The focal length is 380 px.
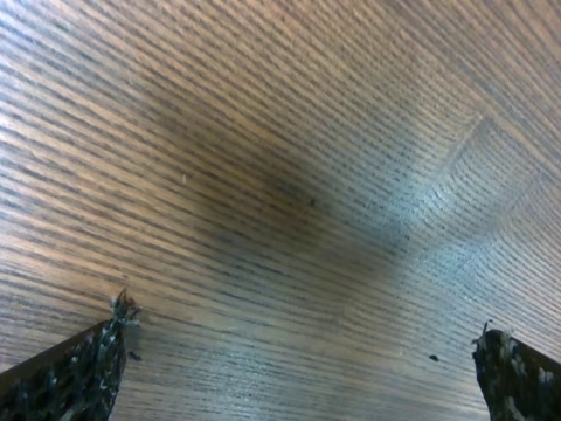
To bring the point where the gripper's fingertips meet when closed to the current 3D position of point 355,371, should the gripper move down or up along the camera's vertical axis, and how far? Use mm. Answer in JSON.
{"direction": "down", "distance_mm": 25}

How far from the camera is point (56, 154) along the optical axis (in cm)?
8.2

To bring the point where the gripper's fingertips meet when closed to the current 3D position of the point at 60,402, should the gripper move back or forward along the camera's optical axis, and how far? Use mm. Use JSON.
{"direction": "back", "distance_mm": 19}

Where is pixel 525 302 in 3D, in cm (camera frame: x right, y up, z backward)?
(10.6, -4.0, -15.5)

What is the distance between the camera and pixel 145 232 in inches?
3.70

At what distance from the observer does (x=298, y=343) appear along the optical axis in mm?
124

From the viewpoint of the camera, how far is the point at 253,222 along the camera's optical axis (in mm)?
102

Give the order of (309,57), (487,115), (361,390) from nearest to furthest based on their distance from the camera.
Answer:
1. (309,57)
2. (487,115)
3. (361,390)

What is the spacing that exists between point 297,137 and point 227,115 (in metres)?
0.018

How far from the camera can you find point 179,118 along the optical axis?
8.6 cm

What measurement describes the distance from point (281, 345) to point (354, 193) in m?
0.054

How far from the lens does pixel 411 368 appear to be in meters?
0.148

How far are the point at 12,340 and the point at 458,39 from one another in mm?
136

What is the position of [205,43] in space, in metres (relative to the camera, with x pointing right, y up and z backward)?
(-0.016, 0.035, -0.082)

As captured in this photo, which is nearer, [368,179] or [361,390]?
[368,179]

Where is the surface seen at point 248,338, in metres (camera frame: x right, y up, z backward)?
(-0.010, -0.039, -0.117)

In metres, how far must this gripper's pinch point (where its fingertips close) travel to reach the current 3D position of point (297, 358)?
0.035

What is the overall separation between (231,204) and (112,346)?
0.146ft

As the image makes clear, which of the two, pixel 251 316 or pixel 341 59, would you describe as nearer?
pixel 341 59

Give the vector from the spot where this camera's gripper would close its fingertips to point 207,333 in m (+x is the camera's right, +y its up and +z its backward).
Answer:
(-0.027, -0.002, -0.016)

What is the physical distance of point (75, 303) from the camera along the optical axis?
3.78 inches

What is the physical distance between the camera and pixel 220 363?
11.7cm

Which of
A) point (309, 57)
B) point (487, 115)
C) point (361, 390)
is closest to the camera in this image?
point (309, 57)

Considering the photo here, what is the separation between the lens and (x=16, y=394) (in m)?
0.064

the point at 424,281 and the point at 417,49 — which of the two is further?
the point at 424,281

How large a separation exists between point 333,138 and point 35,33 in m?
0.066

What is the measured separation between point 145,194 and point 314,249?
0.049 meters
